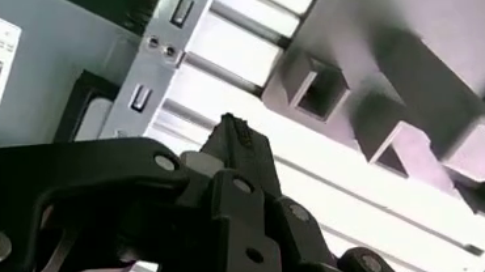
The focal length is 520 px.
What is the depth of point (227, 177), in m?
0.12
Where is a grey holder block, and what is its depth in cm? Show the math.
Pixel: (472, 140)
Edges: (423, 128), (464, 84)
Apparent size = sqrt((464 - 423)^2 + (128 - 84)^2) = 60 px
Physical size: about 2.9 cm
Distance from the camera = focal length * physical size / apparent size = 520 * 2.9 / 60 = 25.1 cm
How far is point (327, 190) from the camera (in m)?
0.42
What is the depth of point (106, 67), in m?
0.21
